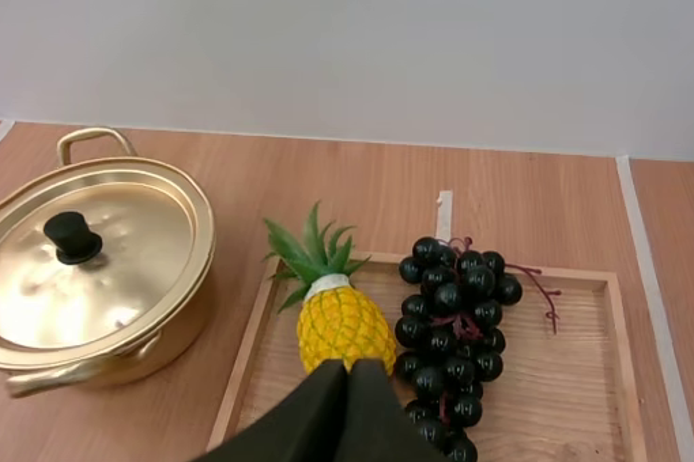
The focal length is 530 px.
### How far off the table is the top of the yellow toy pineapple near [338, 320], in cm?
6.5 cm

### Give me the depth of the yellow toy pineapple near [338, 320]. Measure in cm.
31.8 cm

